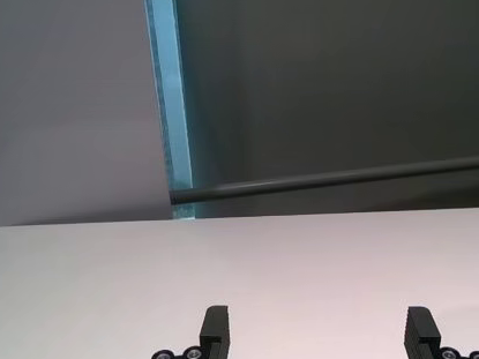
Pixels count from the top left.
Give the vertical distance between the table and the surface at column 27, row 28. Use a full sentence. Relative to the table, the height of the surface at column 27, row 28 is 213 mm.
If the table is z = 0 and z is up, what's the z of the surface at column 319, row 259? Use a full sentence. Relative to the table, the height of the surface at column 319, row 259 is 0 mm.
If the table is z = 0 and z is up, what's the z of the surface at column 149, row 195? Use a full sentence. Measured up from the table, the surface at column 149, row 195 is at 20 mm.
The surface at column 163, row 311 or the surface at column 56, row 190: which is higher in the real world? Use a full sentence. The one that's higher is the surface at column 56, row 190.
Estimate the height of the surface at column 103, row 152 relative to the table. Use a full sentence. The surface at column 103, row 152 is 77 mm above the table.
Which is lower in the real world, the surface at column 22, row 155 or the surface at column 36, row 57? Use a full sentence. The one that's lower is the surface at column 22, row 155.
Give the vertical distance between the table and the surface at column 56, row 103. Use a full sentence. The surface at column 56, row 103 is 136 mm above the table.
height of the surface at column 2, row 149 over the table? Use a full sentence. Relative to the table, the height of the surface at column 2, row 149 is 90 mm.
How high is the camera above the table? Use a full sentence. The lens's height over the table is 215 mm.
